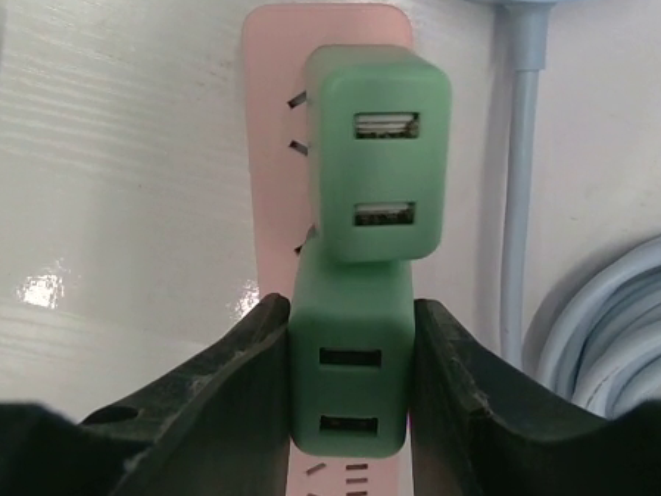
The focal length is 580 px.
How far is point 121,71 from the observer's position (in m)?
0.172

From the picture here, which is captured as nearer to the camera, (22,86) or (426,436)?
(426,436)

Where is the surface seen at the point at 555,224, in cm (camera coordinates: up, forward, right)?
(0.8, 19.7, 7.9)

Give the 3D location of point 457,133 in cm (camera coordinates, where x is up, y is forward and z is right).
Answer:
(3.7, 18.3, 4.1)

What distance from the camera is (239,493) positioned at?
8.6 centimetres

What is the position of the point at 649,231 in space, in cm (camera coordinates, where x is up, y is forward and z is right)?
(0.6, 20.0, 11.4)

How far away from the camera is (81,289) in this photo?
0.656 feet

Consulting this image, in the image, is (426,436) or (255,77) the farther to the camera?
(255,77)

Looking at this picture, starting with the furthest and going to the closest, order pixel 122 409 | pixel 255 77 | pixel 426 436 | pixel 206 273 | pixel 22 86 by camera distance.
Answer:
pixel 206 273 > pixel 22 86 > pixel 255 77 > pixel 426 436 > pixel 122 409

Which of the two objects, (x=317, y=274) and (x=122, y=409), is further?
(x=317, y=274)

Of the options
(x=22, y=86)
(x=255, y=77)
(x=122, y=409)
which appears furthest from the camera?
(x=22, y=86)

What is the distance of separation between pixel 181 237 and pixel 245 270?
2.4 cm

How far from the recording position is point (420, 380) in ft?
0.386

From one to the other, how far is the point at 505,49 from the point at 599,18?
1.19 inches

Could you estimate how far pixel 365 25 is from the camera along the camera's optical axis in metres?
0.144

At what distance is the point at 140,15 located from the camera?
0.543 ft

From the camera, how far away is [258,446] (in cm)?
10.0

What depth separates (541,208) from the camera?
19.5 centimetres

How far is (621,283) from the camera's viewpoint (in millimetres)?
190

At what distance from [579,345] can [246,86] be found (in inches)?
5.51

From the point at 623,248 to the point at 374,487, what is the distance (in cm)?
12.4

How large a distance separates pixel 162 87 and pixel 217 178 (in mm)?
32

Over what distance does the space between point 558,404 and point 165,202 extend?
0.471 feet
